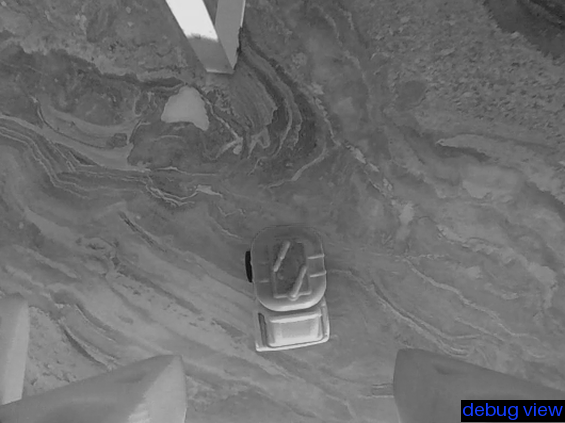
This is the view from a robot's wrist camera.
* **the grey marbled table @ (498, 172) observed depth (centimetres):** 17.2
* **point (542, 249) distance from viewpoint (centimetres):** 16.9
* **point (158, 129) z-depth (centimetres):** 18.3
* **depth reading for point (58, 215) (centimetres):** 18.3
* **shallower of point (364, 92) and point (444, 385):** point (444, 385)
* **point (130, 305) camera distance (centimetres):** 17.8
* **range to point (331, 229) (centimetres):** 17.5
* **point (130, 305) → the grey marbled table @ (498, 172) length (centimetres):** 16.6
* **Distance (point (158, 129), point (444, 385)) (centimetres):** 15.4
